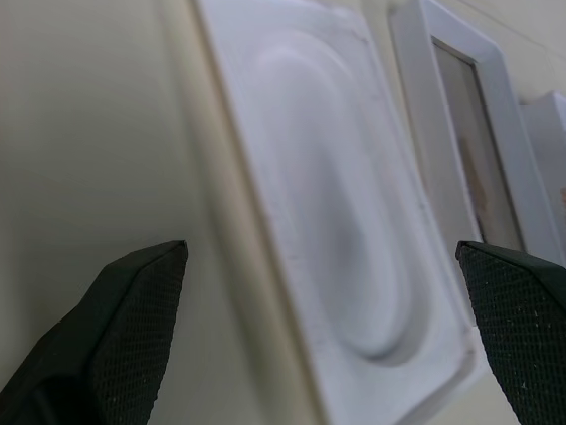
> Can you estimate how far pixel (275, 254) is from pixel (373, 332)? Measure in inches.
Somewhere around 2.0 inches.
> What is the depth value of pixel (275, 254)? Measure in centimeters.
About 13.5 centimeters from the camera.
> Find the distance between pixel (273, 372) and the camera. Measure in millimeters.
Roughly 123 millimeters from the viewpoint.
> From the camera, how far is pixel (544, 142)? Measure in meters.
The camera is 0.299 meters from pixel (544, 142).
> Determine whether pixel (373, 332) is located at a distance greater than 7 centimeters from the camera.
yep
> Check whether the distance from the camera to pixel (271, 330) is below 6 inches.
yep
